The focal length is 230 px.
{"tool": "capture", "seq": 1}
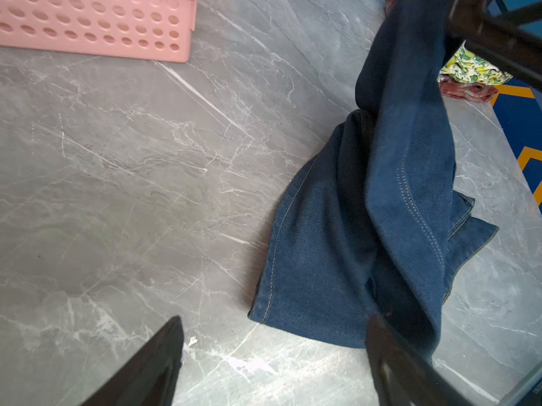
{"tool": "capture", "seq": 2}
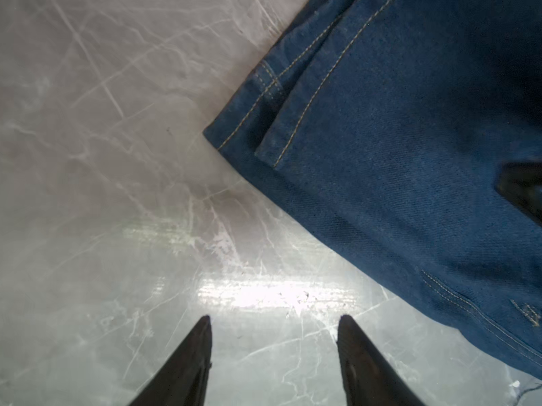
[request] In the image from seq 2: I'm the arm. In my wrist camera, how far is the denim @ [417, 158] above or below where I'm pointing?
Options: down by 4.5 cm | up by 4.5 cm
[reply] up by 4.5 cm
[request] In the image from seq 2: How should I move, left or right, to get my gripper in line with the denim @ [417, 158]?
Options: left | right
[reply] right
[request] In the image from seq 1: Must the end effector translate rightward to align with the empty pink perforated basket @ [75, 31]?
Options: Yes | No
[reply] No
